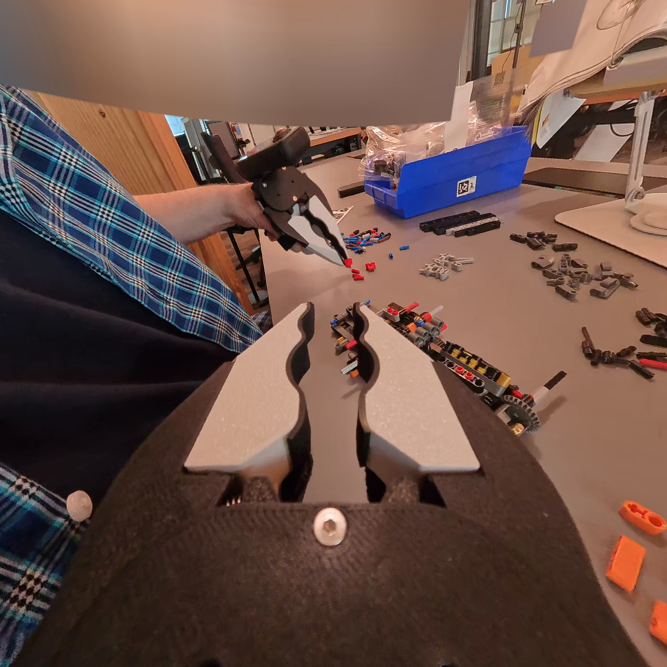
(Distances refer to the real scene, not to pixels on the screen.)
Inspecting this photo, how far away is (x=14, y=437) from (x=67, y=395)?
27 mm

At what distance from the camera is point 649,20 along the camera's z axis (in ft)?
0.919

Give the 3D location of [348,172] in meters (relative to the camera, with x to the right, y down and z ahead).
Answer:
(0.064, -0.694, 1.204)

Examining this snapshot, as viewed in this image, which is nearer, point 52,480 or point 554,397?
point 52,480

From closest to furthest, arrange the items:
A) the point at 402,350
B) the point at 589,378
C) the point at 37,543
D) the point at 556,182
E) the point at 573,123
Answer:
the point at 402,350 < the point at 37,543 < the point at 589,378 < the point at 556,182 < the point at 573,123

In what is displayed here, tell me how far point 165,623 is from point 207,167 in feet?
6.615

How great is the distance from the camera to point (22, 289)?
15.3 cm

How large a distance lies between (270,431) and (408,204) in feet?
1.930

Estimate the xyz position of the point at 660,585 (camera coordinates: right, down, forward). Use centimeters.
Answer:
(15.0, 11.6, 12.8)

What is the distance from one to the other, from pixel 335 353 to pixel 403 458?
238mm

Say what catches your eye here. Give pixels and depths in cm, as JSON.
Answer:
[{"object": "red connector", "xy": [347, 262], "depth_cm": 42.4}, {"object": "partly built chassis", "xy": [465, 357], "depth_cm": 21.8}, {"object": "blue bin", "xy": [451, 180], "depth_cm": 54.9}]

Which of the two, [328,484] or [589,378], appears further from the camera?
[589,378]

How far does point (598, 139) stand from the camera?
1.944m

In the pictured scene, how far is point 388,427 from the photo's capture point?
0.072m

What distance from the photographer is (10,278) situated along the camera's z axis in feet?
0.508

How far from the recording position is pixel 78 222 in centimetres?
19.4

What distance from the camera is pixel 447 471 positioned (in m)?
0.063

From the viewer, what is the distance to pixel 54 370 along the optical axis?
0.158m
